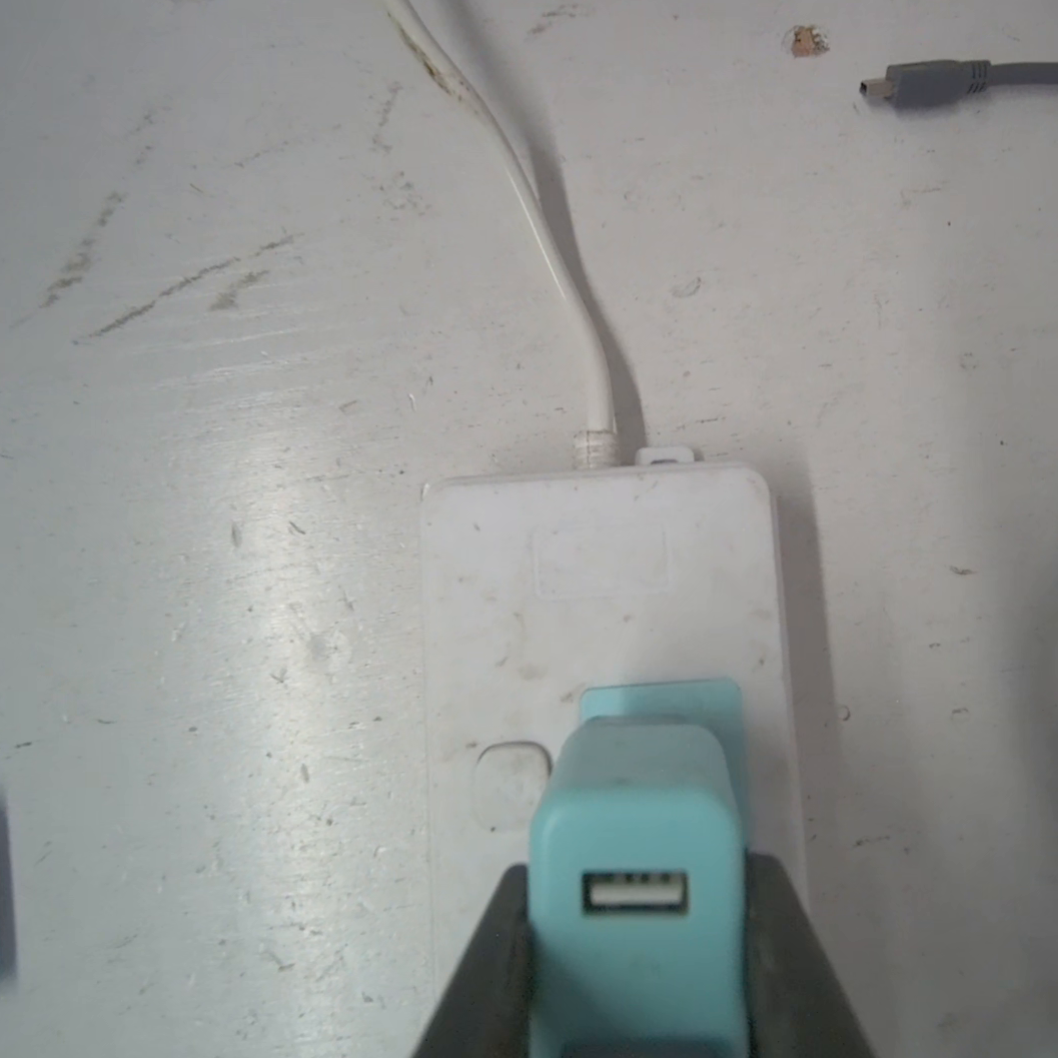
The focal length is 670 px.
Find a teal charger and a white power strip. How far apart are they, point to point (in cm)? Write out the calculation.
Teal charger: pixel (640, 1019), depth ~ 6.5 cm
White power strip: pixel (599, 577), depth ~ 14.8 cm
Difference in the image plane ~ 3.3 cm
Depth difference = 14.8 - 6.5 = 8.3 cm
Total distance = sqrt(difference in the image plane**2 + depth difference**2) = sqrt(3.3**2 + 8.3**2) = 8.9 cm
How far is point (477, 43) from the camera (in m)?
0.194
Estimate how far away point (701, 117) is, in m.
0.193
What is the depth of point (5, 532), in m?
0.172
